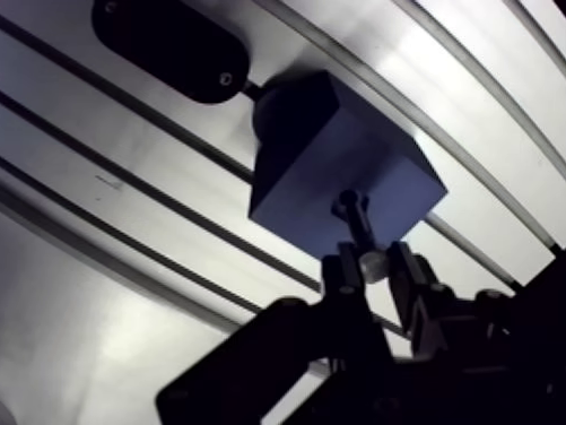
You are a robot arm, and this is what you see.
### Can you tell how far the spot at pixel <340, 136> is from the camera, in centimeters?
20 cm.

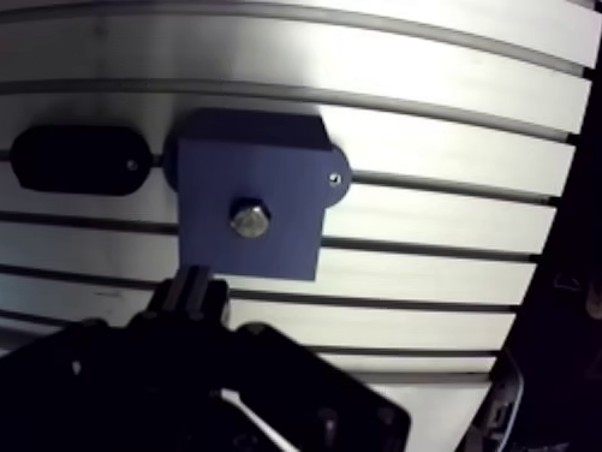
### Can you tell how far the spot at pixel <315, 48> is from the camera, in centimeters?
26 cm.

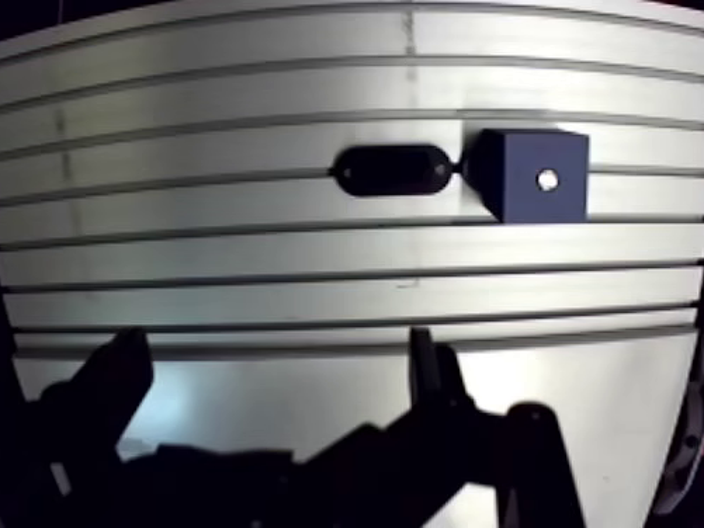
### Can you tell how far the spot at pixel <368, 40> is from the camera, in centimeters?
45 cm.

